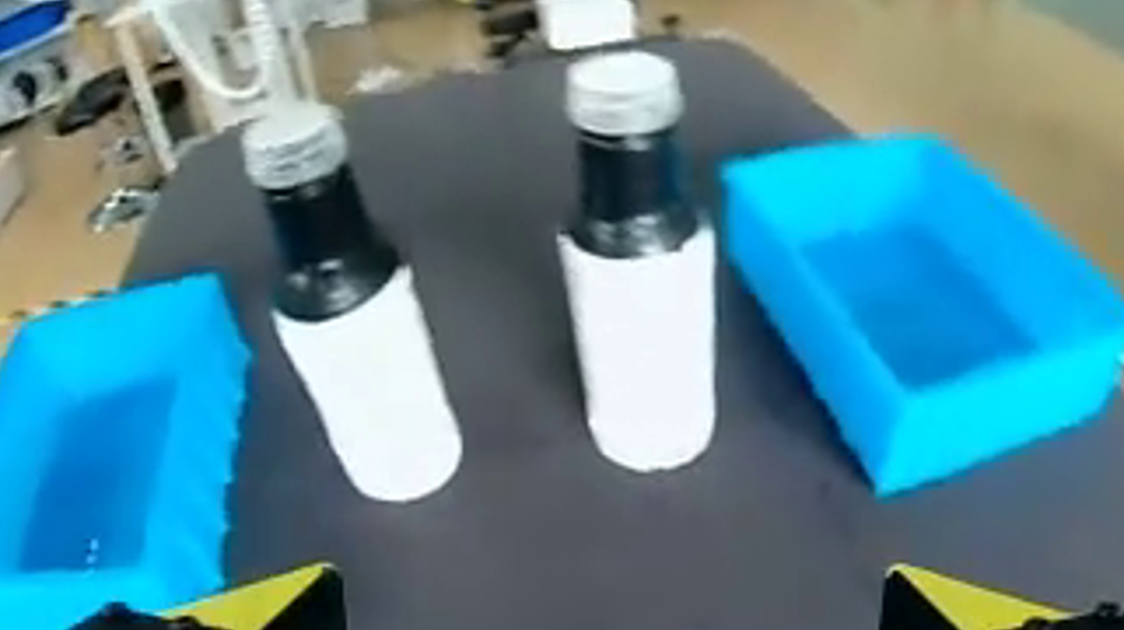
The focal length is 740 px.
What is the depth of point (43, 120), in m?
3.174
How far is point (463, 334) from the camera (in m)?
0.463
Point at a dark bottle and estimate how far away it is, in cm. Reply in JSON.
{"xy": [330, 246], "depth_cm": 27.6}
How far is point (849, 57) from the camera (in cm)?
291.0
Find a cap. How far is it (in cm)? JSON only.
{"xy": [621, 96], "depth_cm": 26.3}
